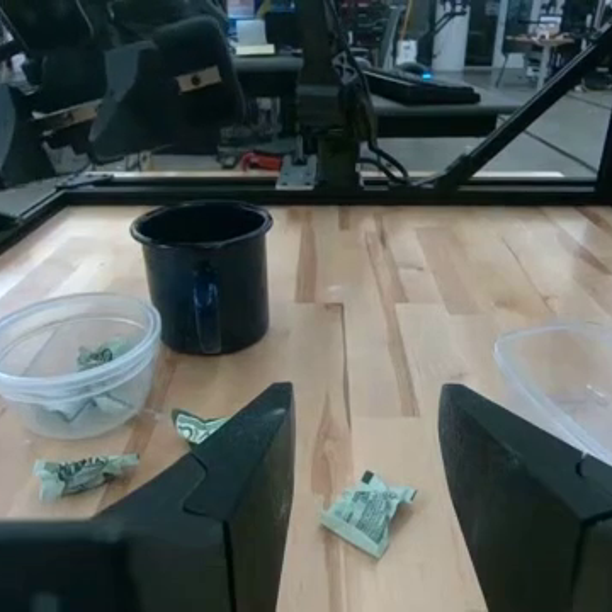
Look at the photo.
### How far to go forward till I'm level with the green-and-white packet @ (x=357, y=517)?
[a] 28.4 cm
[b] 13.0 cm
b

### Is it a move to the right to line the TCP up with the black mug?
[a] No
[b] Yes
a

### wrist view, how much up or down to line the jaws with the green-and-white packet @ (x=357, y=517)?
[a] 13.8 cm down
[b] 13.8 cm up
a

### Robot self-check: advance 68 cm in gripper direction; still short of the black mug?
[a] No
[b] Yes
a

